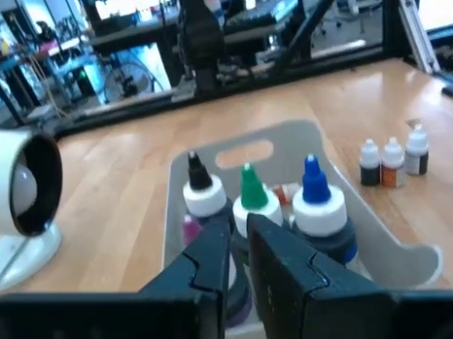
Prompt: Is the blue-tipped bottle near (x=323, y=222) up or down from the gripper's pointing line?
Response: down

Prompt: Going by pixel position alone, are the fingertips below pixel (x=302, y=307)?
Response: no

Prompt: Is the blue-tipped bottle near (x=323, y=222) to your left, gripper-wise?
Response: no

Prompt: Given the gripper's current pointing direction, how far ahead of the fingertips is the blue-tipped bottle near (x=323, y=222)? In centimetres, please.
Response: 5.5 centimetres

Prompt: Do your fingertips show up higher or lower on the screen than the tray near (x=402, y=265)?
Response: higher

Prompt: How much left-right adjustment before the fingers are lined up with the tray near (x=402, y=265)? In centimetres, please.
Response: 10.8 centimetres to the right

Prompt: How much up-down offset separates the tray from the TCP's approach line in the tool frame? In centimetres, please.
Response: 6.4 centimetres down

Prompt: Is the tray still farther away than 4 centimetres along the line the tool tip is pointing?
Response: yes

